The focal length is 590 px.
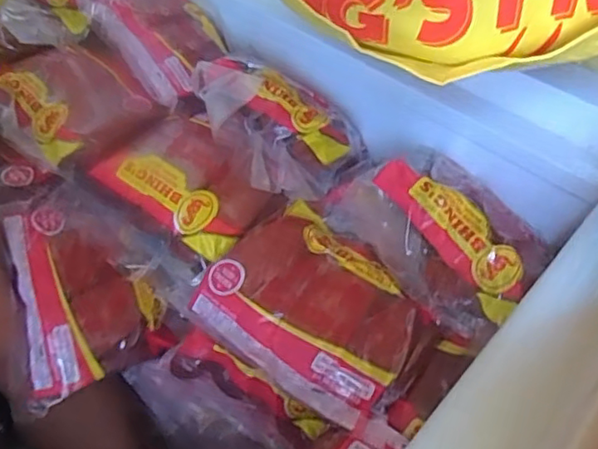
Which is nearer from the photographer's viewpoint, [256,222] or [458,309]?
[458,309]

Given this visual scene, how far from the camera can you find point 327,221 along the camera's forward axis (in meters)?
0.385

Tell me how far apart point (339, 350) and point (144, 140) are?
0.206 m

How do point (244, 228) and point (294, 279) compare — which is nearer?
point (294, 279)

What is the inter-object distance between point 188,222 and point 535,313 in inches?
8.11

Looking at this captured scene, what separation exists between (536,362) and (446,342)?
0.093 m

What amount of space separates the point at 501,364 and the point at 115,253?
9.79 inches

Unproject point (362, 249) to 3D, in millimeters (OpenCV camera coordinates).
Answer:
(39, 16, 370)

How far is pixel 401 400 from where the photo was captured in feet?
1.027

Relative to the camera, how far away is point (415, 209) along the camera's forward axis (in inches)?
13.48

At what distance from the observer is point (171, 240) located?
0.379 m

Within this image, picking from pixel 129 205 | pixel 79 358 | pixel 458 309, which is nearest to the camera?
pixel 458 309

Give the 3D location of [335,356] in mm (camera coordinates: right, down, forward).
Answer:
(18, 68, 308)

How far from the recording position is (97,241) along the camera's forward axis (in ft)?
1.263

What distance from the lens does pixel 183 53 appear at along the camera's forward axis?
1.477 ft

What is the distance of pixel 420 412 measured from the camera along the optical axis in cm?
31.3

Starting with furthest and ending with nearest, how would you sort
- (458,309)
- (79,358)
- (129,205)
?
(129,205) > (79,358) > (458,309)

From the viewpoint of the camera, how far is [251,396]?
0.347 m

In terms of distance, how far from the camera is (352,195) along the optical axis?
0.384m

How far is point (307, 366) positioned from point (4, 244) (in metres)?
0.203

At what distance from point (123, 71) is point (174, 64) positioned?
0.127 feet

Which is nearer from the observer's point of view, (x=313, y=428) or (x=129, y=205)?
(x=313, y=428)

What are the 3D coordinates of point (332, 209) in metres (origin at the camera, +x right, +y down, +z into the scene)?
(0.022, -0.009, 0.383)
